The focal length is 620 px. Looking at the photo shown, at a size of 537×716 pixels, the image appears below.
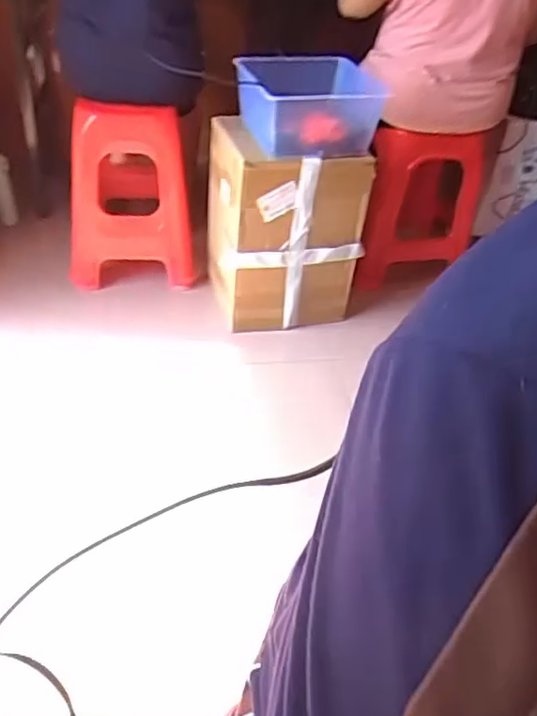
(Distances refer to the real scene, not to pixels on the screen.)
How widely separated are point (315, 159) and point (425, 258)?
60.2 cm

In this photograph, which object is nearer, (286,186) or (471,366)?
(471,366)

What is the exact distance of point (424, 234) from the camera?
7.697 feet

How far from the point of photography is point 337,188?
1556mm

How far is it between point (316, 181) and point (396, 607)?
1481mm

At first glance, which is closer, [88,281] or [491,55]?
[491,55]

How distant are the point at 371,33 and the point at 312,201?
3.157 feet

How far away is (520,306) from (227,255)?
149.8 centimetres

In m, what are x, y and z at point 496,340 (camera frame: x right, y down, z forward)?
(0.048, -0.004, 0.133)

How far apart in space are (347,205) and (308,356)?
41.7 cm

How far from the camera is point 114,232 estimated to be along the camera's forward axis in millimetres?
1767

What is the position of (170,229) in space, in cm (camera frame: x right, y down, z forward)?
(-27.9, -36.2, 176.4)

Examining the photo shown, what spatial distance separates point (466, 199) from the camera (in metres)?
1.948

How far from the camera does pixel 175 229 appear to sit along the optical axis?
1.770 m

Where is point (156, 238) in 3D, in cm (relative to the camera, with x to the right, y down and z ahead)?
(-32.0, -33.9, 176.8)

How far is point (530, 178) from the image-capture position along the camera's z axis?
1.995 m

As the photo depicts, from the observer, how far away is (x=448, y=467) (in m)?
0.123

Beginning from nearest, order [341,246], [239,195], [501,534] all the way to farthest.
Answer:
1. [501,534]
2. [239,195]
3. [341,246]

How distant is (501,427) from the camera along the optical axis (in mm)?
121

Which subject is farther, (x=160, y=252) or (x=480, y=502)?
(x=160, y=252)

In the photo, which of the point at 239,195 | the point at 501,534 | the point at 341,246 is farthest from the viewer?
the point at 341,246

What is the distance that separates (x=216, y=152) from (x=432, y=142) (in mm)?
600

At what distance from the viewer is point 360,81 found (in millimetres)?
1439
